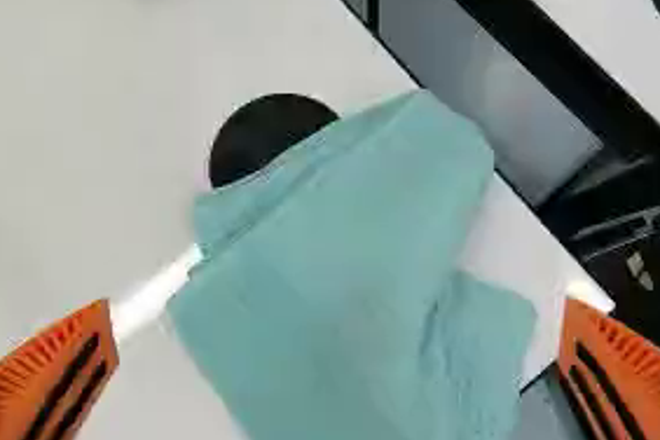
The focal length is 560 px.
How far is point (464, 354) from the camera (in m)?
0.30
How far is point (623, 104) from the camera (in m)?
0.34
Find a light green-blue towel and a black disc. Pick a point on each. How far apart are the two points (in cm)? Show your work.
Light green-blue towel: at (366, 310), depth: about 28.7 cm
Black disc: at (270, 139), depth: about 34.2 cm
Offset in the image plane: about 10.7 cm
Depth offset = 34.2 - 28.7 = 5.5 cm
Straight-line distance = sqrt(offset in the image plane^2 + depth offset^2) = sqrt(10.7^2 + 5.5^2) = 12.0 cm
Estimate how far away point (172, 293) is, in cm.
32.5
